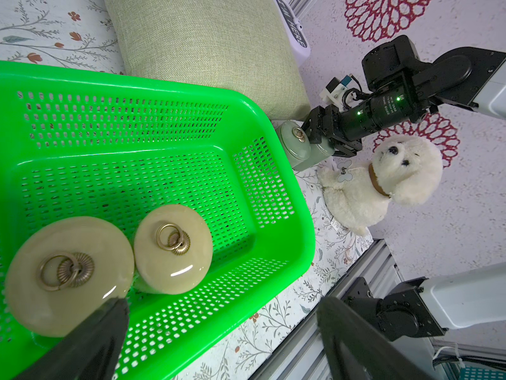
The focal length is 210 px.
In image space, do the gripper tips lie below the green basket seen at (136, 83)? Yes.
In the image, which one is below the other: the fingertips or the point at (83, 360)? The point at (83, 360).
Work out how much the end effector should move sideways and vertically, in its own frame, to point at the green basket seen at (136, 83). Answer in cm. Left by 10 cm, up by 8 cm.
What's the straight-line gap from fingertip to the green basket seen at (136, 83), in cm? 24 cm.
